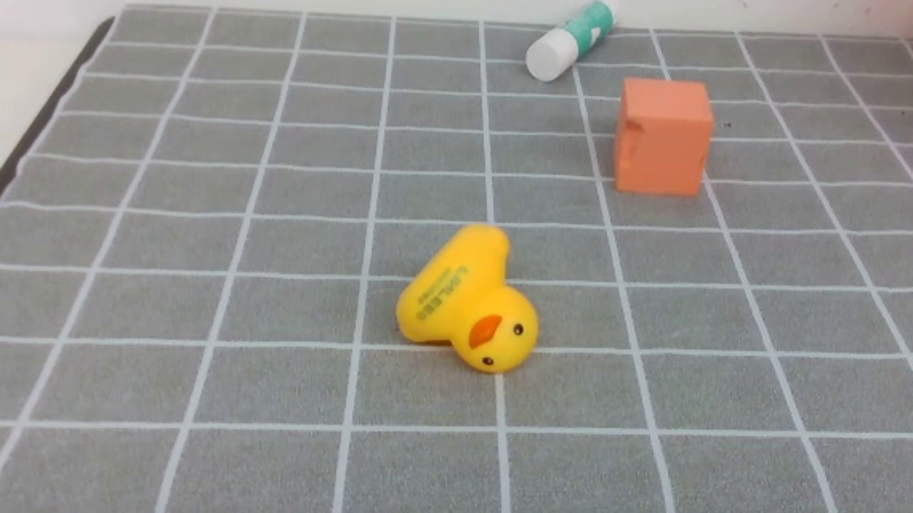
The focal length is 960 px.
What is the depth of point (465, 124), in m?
0.47
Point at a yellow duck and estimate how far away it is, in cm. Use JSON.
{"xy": [460, 302], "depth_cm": 31.1}
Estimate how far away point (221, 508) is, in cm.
28.0
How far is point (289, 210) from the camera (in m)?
0.40
